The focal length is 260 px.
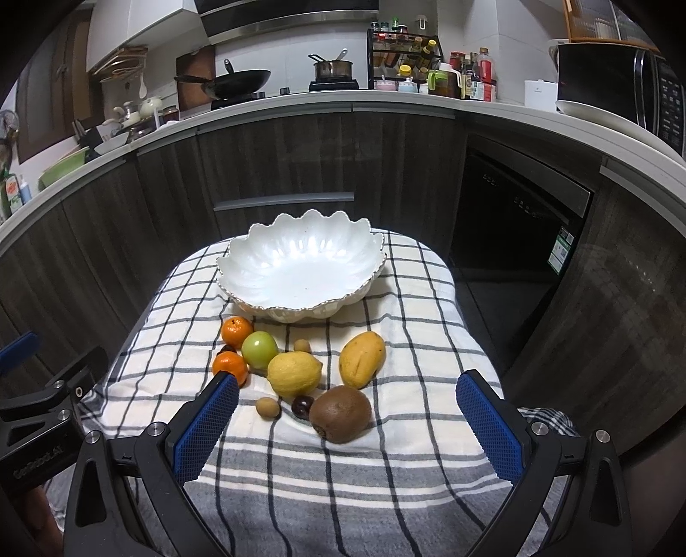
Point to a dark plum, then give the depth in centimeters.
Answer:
(302, 405), 27.3 centimeters

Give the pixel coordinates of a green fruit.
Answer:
[260, 349]

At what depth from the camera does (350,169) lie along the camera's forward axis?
2.894 ft

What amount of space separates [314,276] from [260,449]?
0.306 m

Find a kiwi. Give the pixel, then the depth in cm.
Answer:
(340, 412), 23.8 cm

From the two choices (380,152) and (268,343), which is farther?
(380,152)

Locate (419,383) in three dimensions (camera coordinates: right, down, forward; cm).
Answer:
(9.0, 11.0, 31.0)

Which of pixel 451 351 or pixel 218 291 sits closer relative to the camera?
pixel 451 351

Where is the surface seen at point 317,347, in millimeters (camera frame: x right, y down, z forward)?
(-40, 72, 363)

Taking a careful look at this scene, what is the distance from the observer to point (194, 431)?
68 millimetres

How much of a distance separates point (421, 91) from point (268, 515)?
136.2 cm

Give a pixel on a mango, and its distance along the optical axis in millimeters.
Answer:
(361, 359), 308 millimeters

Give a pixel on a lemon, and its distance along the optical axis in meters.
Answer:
(294,374), 0.280 meters

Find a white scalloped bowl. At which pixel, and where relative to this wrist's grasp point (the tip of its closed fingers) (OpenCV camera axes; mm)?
(300,270), offset (-87, -83, 360)

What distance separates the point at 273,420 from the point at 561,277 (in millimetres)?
535

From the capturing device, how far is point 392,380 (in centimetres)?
31.5

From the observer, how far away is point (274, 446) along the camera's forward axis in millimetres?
251

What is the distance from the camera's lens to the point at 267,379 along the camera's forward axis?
0.318 m

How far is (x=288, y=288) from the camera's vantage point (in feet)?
1.472

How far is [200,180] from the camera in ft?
2.921

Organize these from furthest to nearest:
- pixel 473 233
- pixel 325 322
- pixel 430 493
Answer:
pixel 473 233 → pixel 325 322 → pixel 430 493

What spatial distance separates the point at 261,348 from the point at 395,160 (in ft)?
2.680

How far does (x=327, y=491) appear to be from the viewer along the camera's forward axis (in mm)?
213
